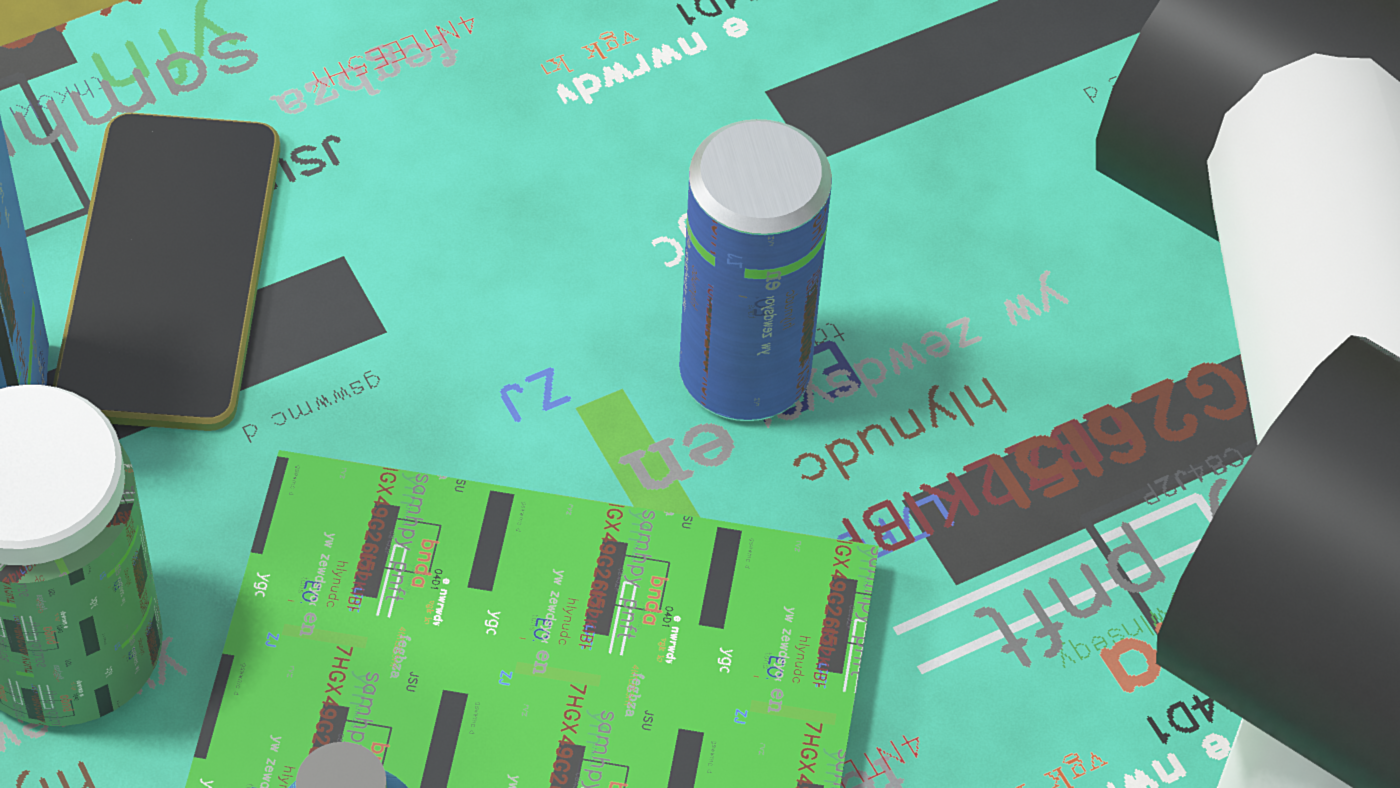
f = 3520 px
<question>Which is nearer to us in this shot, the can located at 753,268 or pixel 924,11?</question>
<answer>the can located at 753,268</answer>
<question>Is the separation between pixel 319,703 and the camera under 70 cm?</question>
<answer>no</answer>
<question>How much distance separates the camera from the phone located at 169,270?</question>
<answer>roughly 142 cm</answer>
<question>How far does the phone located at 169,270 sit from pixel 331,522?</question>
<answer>roughly 14 cm</answer>
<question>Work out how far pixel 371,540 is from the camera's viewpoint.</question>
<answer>roughly 134 cm</answer>
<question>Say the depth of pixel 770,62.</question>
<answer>roughly 150 cm</answer>
